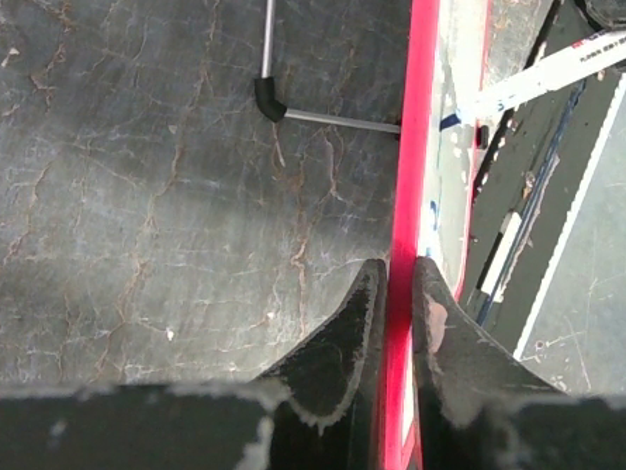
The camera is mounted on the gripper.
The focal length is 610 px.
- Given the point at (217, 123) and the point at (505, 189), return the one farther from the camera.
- The point at (505, 189).
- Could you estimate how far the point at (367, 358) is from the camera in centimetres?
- 9.1 cm.
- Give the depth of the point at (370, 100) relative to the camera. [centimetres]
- 37.8 cm.
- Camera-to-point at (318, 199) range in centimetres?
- 36.8 cm.
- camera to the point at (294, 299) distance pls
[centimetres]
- 37.1 cm.
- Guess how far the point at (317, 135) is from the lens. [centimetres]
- 36.0 cm.
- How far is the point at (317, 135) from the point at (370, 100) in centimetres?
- 4.6 cm.
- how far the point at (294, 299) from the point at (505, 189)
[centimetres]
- 20.0 cm.
